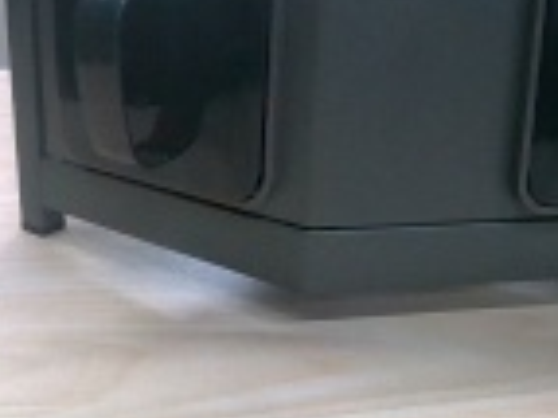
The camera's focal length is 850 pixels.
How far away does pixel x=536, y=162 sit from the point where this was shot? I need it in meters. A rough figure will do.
~0.23 meters
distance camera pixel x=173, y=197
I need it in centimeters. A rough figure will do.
~24 centimeters
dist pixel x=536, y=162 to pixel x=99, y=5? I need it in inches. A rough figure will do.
~5 inches
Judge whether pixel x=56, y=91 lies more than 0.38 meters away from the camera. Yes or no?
no
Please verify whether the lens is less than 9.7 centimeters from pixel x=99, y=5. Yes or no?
no
